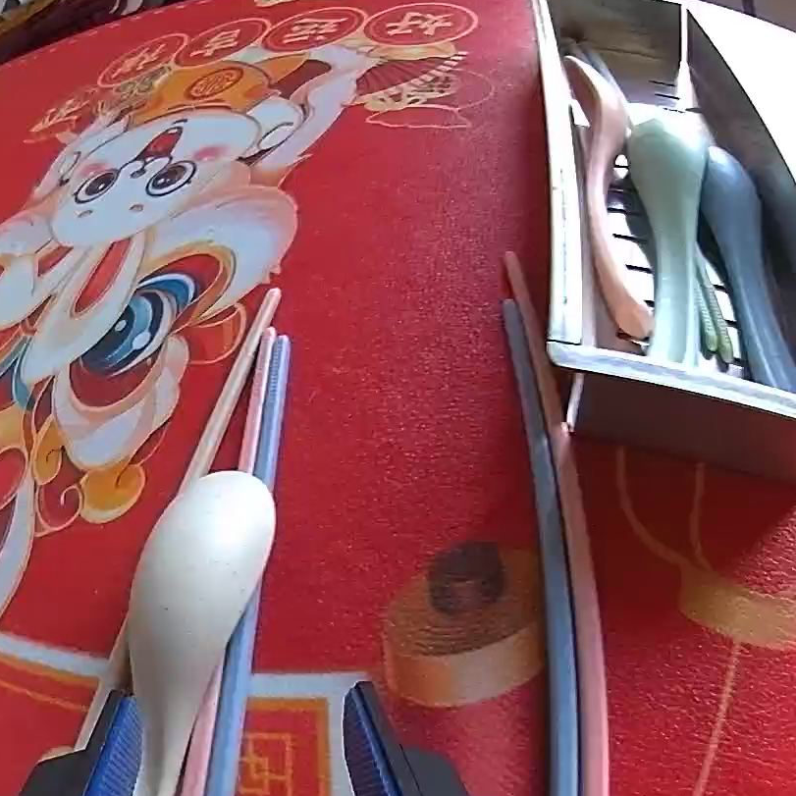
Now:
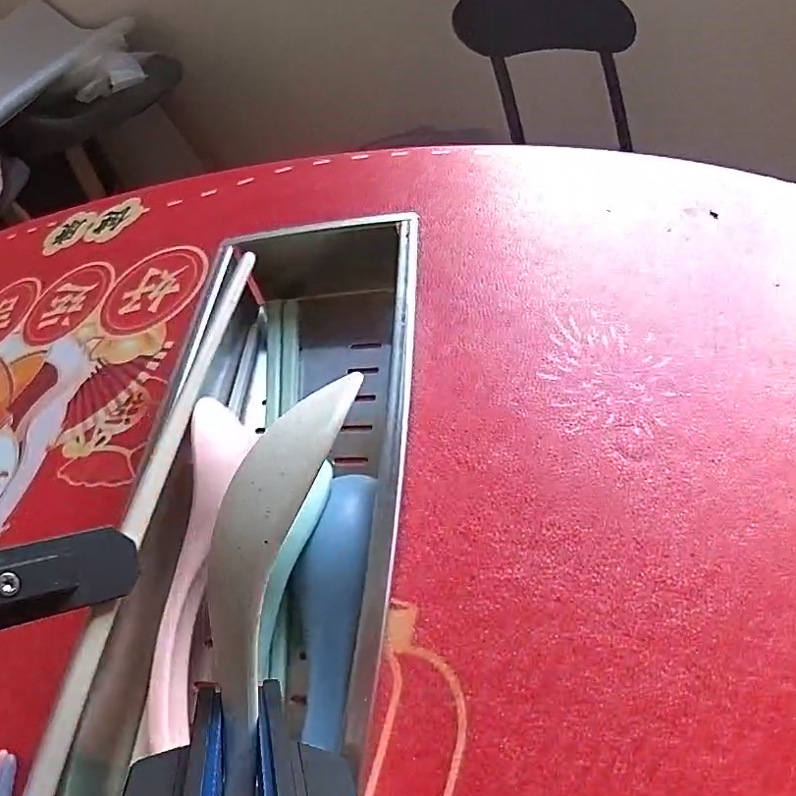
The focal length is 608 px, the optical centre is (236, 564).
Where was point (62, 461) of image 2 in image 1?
[369, 113]
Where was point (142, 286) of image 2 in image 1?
[406, 20]
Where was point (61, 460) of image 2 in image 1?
[367, 112]
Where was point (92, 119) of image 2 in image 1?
out of view
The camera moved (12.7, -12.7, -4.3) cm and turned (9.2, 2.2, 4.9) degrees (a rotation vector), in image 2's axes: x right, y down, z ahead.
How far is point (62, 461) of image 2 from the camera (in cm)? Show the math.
In image 1: (369, 113)
Lens distortion: too large to triangulate
Depth ≈ 30.2 cm
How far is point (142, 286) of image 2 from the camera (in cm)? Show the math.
In image 1: (406, 20)
Lens distortion: too large to triangulate
Depth ≈ 35.0 cm
